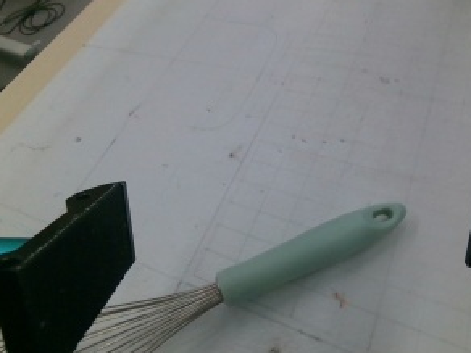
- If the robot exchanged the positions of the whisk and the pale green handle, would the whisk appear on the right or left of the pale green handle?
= right
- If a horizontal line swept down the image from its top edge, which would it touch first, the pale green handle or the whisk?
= the pale green handle
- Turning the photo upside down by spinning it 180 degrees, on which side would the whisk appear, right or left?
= right
